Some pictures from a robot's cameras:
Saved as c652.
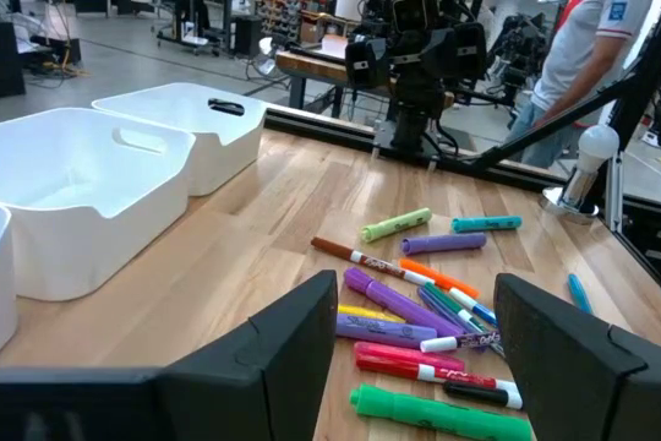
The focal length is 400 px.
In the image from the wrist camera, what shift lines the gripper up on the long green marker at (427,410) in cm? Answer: right by 1.5 cm and down by 14.6 cm
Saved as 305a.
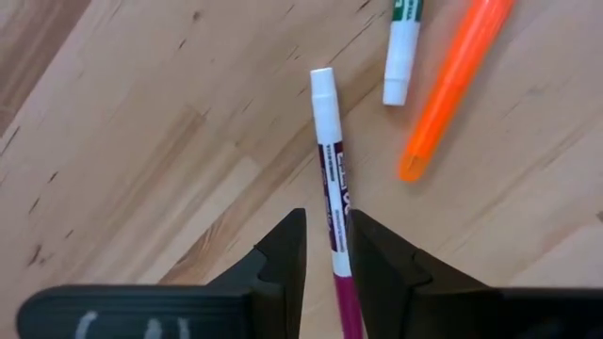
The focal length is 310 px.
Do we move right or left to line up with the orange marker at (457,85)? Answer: right
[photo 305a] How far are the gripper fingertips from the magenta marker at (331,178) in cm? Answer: around 2.5 cm
